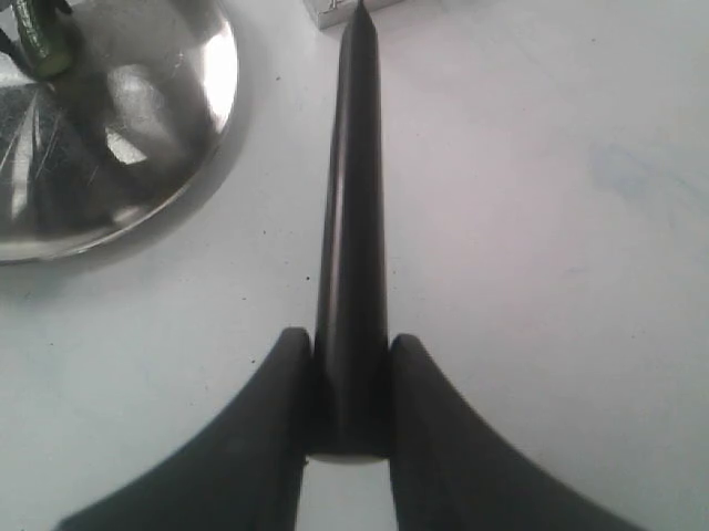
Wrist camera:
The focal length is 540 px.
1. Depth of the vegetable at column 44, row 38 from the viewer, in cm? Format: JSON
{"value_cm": 37.5}
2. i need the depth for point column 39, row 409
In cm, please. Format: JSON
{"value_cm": 31.3}
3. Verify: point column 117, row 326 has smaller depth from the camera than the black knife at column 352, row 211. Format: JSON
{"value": false}
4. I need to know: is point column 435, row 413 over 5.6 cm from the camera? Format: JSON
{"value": true}
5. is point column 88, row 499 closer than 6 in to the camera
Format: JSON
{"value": false}
